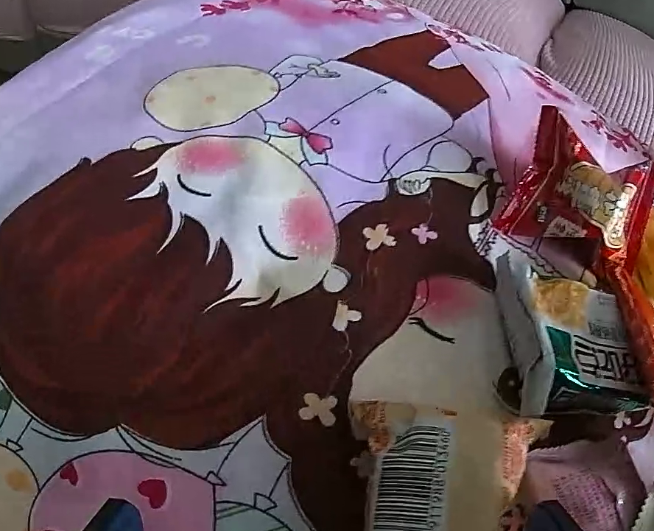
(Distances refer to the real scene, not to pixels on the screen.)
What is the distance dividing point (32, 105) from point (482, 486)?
10.94 inches

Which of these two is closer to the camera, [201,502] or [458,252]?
[201,502]

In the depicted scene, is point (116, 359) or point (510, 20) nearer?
point (116, 359)

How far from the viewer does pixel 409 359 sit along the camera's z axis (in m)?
0.163

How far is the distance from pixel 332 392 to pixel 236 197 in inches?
3.54

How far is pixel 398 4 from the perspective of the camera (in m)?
0.355

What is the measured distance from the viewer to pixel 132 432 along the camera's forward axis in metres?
0.129

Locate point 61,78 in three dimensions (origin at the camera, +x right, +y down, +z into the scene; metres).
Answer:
(-0.155, -0.123, 0.224)

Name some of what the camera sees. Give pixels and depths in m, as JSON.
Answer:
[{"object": "cartoon cloth", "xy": [52, 280], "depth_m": 0.150}]

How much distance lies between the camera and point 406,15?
33.6 cm

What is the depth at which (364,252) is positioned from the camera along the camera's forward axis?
0.185 m

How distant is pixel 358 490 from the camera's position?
133 millimetres

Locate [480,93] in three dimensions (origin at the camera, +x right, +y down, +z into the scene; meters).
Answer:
(0.097, -0.117, 0.270)

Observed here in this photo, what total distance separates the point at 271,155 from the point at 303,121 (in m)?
0.028

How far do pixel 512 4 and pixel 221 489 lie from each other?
0.618 metres

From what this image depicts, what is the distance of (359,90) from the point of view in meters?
0.237

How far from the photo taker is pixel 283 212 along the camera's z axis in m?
0.187

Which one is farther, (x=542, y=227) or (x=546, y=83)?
(x=546, y=83)
